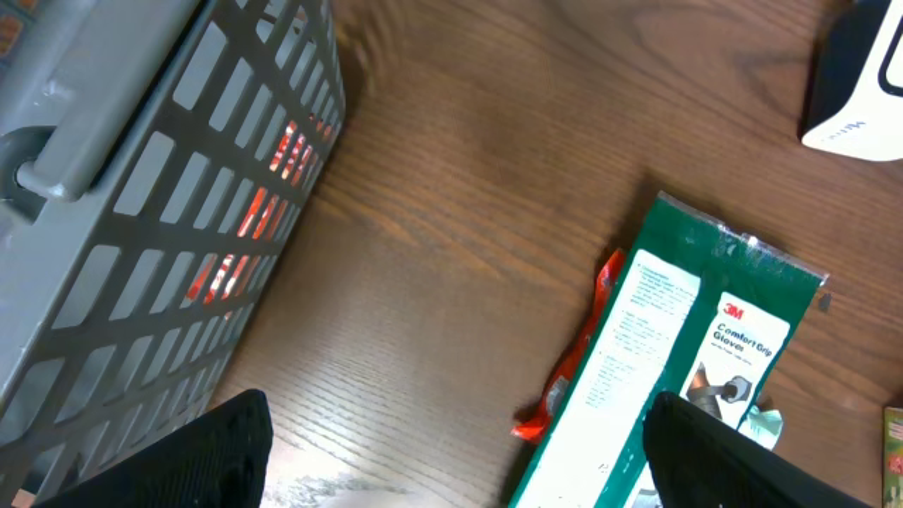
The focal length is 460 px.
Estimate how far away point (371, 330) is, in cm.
36.5
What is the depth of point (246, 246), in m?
0.24
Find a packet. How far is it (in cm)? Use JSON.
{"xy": [713, 295], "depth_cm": 32.9}
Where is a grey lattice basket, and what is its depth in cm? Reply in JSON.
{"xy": [138, 251], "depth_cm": 14.9}
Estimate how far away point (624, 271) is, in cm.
32.9
